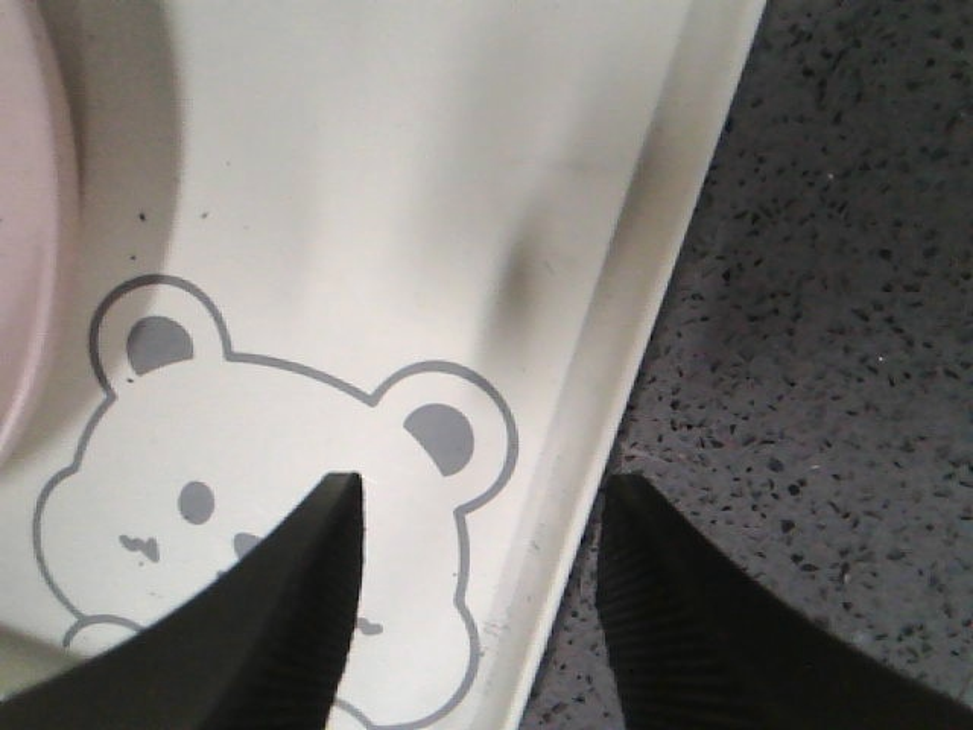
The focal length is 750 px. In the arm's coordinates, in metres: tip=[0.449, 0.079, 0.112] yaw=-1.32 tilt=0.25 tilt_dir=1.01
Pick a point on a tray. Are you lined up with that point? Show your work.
Tray: pixel (380, 251)
Spot straight below the gripper: (516, 432)
Error right in the image ≈ -0.030 m
Error up in the image ≈ 0.039 m
Image right, in the arm's axes = (cos(yaw), sin(yaw)) = (cos(-1.32), sin(-1.32)) = (0.248, -0.969)
Image up, in the arm's axes = (-sin(yaw), cos(yaw)) = (0.969, 0.248)
Move = error right × image right + error up × image up = -0.030 × (0.248, -0.969) + 0.039 × (0.969, 0.248) = (0.030, 0.039) m
Target = tip + move = (0.449, 0.079) + (0.030, 0.039) = (0.479, 0.118) m
Distance to move = √(0.030² + 0.039²) = 0.049 m
Lined up (within 0.02 m)? 0.049 ≥ 0.02, so no
